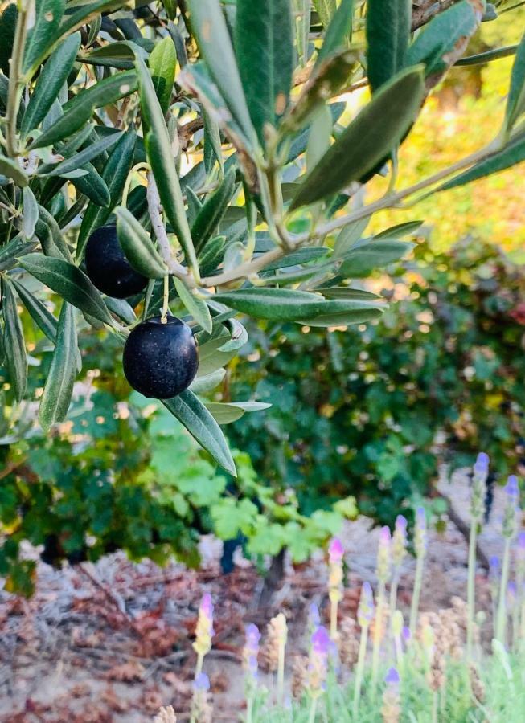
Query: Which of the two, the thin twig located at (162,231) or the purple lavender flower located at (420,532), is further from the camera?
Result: The purple lavender flower.
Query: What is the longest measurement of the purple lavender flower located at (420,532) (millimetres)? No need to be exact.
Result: About 40 mm.
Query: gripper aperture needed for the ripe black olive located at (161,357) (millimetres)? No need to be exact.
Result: About 23 mm.
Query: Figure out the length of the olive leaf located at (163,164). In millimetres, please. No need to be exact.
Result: About 57 mm.
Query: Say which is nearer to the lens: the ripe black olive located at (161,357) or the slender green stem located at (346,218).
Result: The slender green stem.
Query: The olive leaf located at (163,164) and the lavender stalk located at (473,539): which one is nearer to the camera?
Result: The olive leaf.
